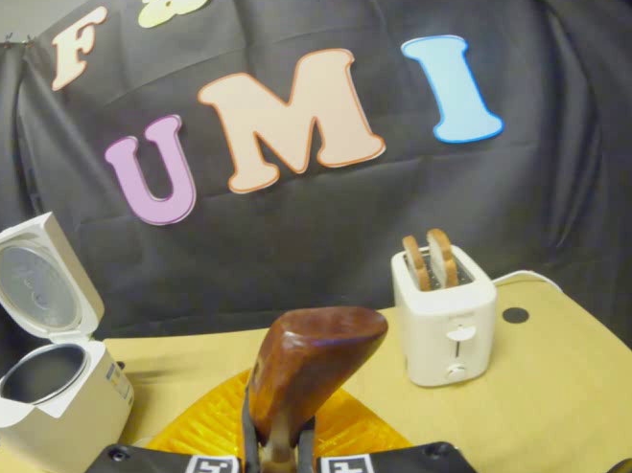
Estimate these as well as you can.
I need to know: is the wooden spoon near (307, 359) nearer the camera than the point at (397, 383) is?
Yes
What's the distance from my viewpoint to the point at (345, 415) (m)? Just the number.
0.097
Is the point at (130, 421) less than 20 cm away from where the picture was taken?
No
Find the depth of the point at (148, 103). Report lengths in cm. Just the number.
68.2
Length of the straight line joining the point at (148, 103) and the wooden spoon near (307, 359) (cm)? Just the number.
88.3
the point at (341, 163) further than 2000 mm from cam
No
